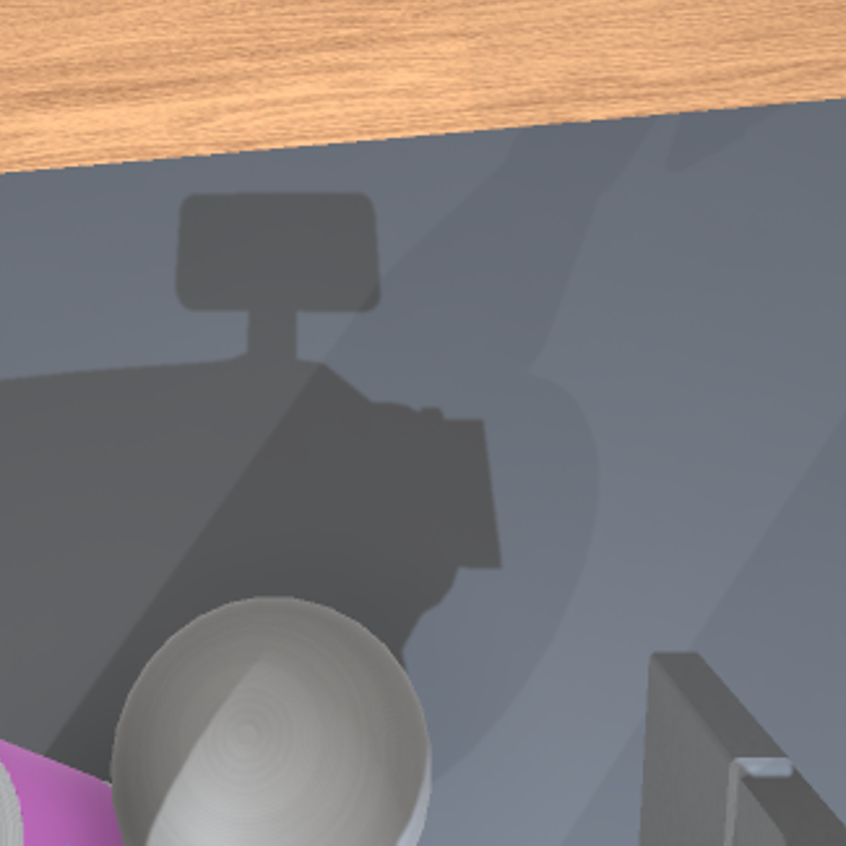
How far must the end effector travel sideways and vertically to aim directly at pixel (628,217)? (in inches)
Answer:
right: 4.2 inches; up: 2.1 inches
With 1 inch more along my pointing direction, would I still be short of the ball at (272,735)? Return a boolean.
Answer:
true
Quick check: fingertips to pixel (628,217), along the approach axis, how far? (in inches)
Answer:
about 8.2 inches
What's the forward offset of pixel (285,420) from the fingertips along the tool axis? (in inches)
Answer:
about 6.8 inches
